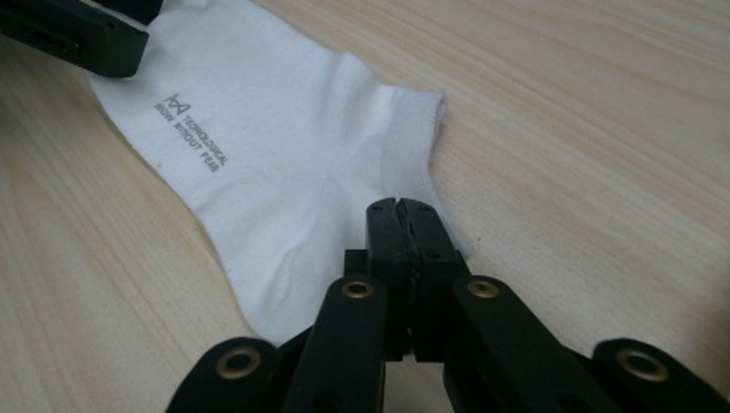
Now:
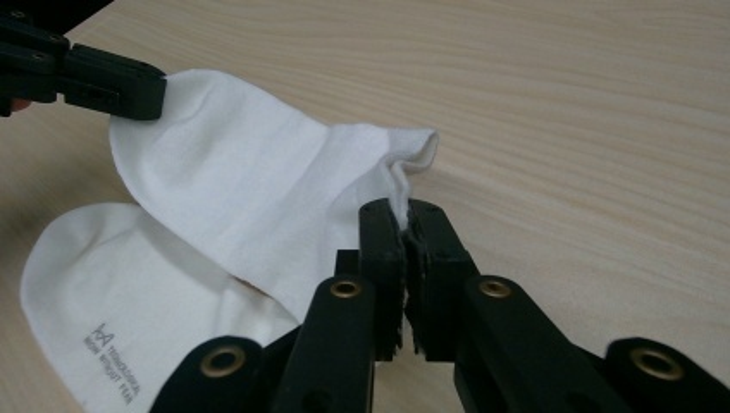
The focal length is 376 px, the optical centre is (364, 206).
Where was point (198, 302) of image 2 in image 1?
[296, 85]
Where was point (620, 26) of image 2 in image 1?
out of view
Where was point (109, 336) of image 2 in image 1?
[182, 109]
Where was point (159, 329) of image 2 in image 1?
[246, 108]
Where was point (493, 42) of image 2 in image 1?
out of view
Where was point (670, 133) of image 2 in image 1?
out of view
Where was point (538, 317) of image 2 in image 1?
on the gripper
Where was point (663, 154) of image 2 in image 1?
out of view
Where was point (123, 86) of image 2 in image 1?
moved
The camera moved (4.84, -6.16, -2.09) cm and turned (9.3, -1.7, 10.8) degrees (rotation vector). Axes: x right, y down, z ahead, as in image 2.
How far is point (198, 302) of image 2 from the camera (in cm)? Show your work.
Match in image 1: (296, 85)
Lens distortion: small
Without the rotation = (296, 85) rotated by (-9.3, 1.7, -10.8) degrees = (295, 163)
Parallax in y = 163 - 302 = -139 px
Pixels from centre = 163 - 206 = -43 px
Depth = (focal length · move down - pixels from centre · move ahead) / parallax = (376 · (-6.16) - (-43) · (-2.09)) / (-139) = (-2316.16 - 89.87) / (-139) = -2406.03 / (-139) = 17.3 cm
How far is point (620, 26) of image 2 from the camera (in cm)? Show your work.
Match in image 1: out of view, so can't triangulate
Depth by eye ≈ 21.7 cm
